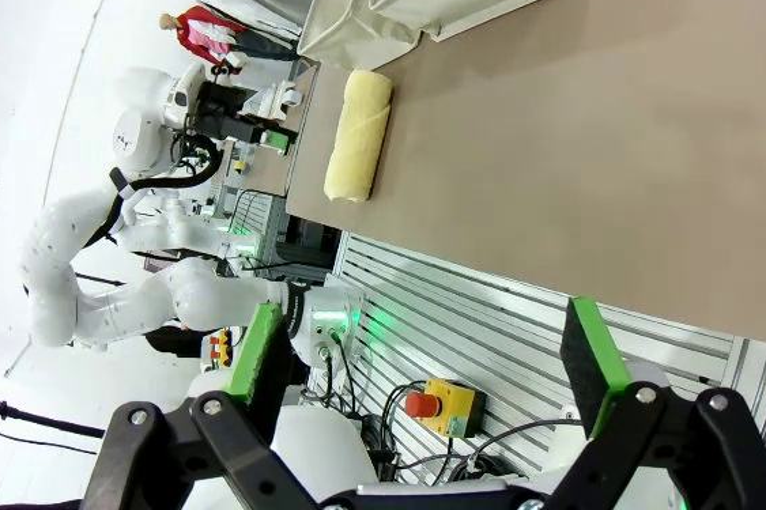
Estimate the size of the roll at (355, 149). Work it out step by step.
True size ~ 21.4 cm
Edge pixels: (345, 199), (373, 72)
Size in pixels = sqrt((373 - 345)**2 + (199 - 72)**2) = 130 px
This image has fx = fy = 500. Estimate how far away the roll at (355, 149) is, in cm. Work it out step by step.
Distance = focal length * true size / size in pixels = 500 * 21.4 / 130 = 82.3 cm
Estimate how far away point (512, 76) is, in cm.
55.8
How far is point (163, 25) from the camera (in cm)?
366.9
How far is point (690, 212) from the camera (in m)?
0.334
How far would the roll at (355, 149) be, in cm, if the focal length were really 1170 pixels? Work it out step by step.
Distance = focal length * true size / size in pixels = 1170 * 21.4 / 130 = 192.6 cm
